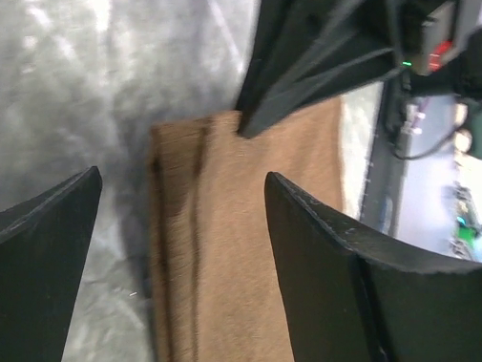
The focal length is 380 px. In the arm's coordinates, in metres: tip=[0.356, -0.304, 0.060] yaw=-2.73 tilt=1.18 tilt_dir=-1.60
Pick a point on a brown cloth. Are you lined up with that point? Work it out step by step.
Brown cloth: at (219, 307)
Going straight down, the gripper lands at: (143, 178)
Offset right in the image ≈ 0.068 m
Offset up in the image ≈ -0.074 m
Image right, in the arm's axes = (cos(yaw), sin(yaw)) = (cos(-2.73), sin(-2.73)) = (-0.916, -0.400)
Image up, in the arm's axes = (-sin(yaw), cos(yaw)) = (0.400, -0.916)
Move = offset right · image right + offset up · image up = 0.068 · (-0.916, -0.400) + (-0.074) · (0.400, -0.916) = (-0.092, 0.041) m
Target = tip + move = (0.356, -0.304) + (-0.092, 0.041) = (0.264, -0.263) m
Length of the move = √((-0.092)² + 0.041²) = 0.101 m
Lined up (within 0.02 m)? 0.101 ≥ 0.02, so no
